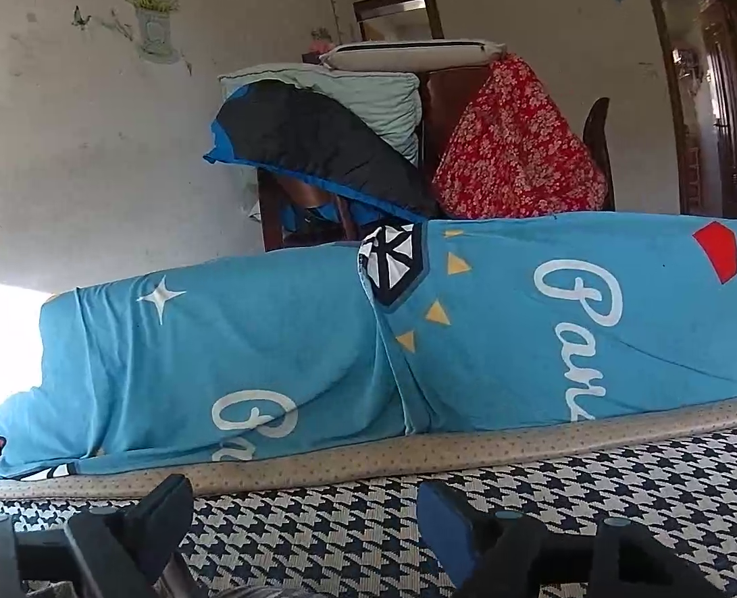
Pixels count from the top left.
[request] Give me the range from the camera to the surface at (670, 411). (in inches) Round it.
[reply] 15
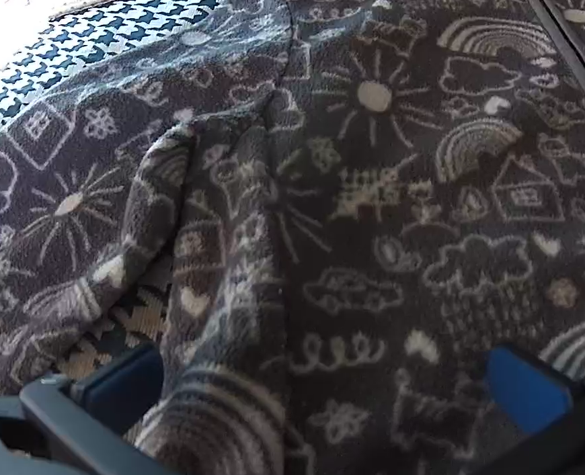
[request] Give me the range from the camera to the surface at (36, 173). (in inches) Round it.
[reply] 9
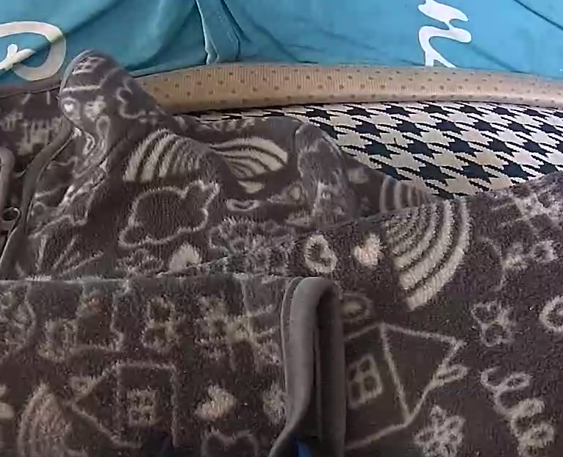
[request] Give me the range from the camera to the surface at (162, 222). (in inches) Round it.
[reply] 9
